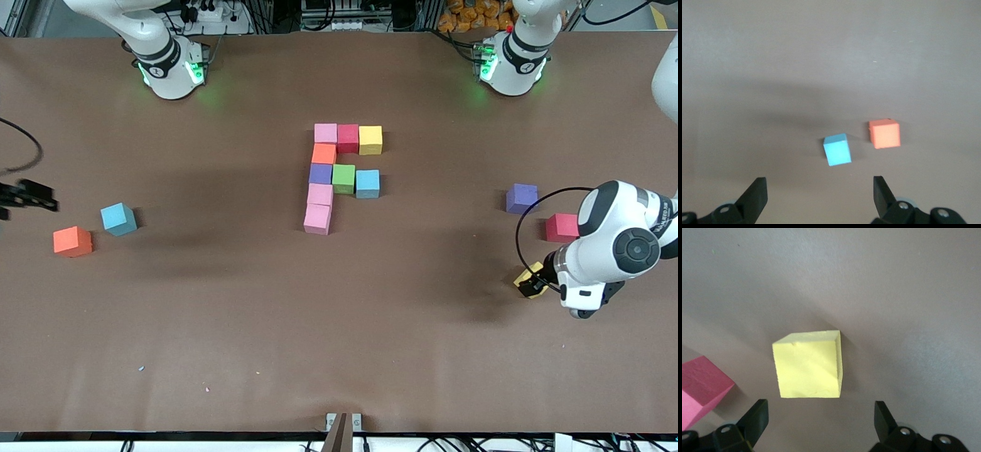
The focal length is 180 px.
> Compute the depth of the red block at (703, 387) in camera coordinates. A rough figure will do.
22cm, roughly.
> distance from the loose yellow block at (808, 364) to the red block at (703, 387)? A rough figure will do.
Looks like 14cm.
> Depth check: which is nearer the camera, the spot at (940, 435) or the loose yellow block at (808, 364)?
The spot at (940, 435) is closest.
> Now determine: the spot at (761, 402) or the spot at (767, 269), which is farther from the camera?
The spot at (767, 269) is the more distant one.
